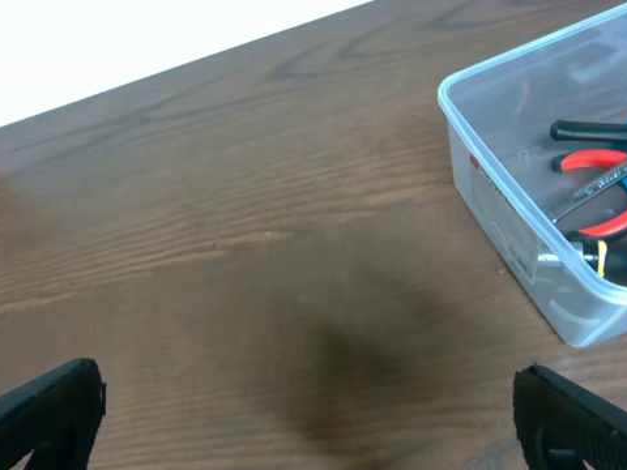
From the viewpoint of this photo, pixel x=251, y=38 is 23 in away.
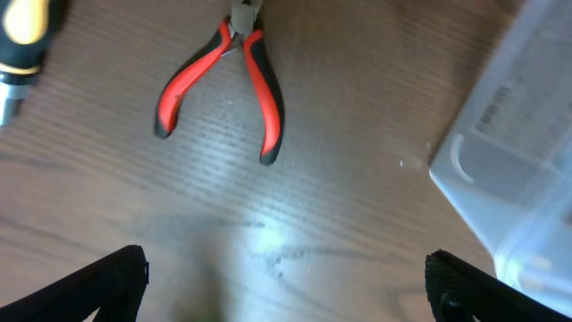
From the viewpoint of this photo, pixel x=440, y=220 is 9 in away.
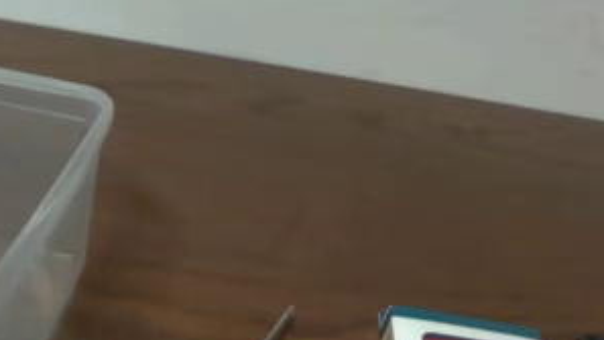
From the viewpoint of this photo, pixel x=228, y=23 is 23 in away.
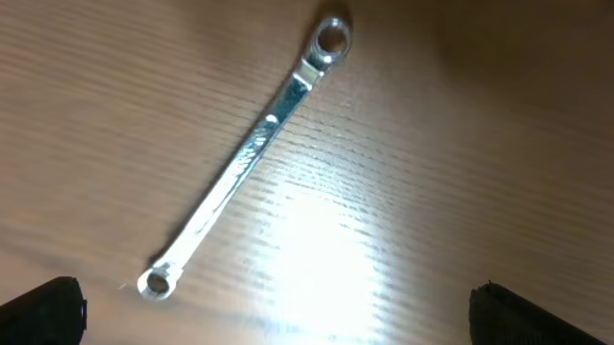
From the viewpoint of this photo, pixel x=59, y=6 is 7 in away.
